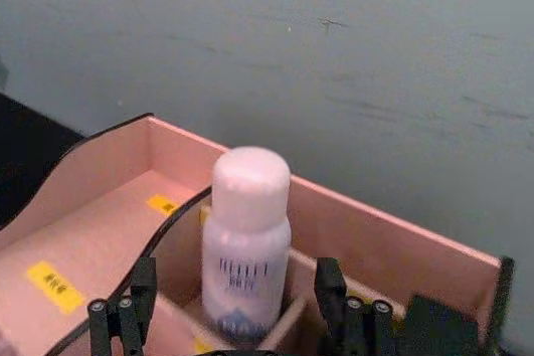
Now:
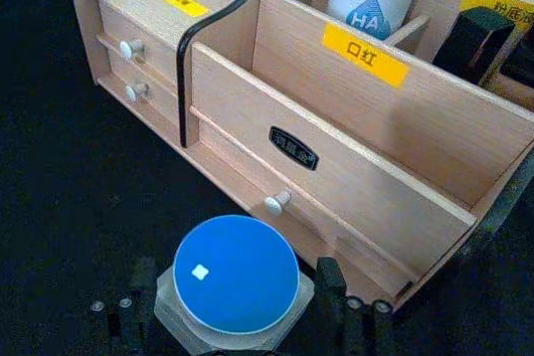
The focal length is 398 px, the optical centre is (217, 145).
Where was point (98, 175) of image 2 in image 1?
out of view
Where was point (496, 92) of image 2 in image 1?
out of view
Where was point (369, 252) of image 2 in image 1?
out of view
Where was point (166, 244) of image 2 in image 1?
out of view
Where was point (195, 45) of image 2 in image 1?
out of view
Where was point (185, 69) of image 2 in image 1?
out of view
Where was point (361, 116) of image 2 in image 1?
out of view
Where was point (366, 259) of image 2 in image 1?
out of view
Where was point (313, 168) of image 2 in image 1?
out of view
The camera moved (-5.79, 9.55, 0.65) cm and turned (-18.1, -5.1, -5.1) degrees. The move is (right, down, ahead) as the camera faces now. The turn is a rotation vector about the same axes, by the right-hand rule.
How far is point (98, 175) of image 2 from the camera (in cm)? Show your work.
In image 1: out of view, so can't triangulate
Depth by eye ≈ 26.8 cm
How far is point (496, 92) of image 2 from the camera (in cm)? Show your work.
In image 1: out of view, so can't triangulate
Depth by eye ≈ 18.8 cm
